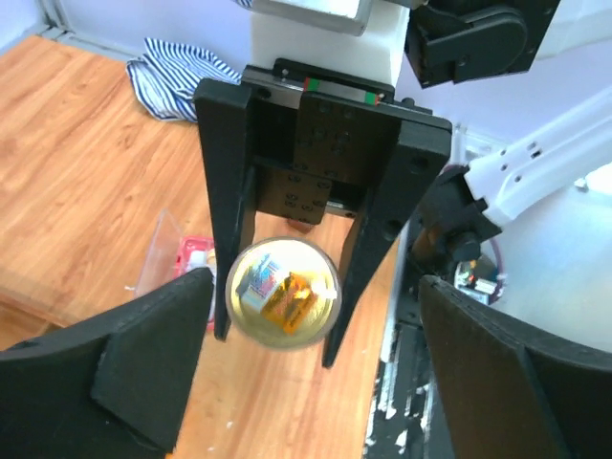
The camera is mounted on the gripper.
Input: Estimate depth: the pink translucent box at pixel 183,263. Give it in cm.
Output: 44.6
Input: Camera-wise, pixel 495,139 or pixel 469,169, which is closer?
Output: pixel 469,169
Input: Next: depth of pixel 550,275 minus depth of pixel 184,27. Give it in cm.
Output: -14.1
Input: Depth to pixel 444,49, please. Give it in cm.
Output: 19.3
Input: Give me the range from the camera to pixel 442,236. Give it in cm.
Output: 39.7
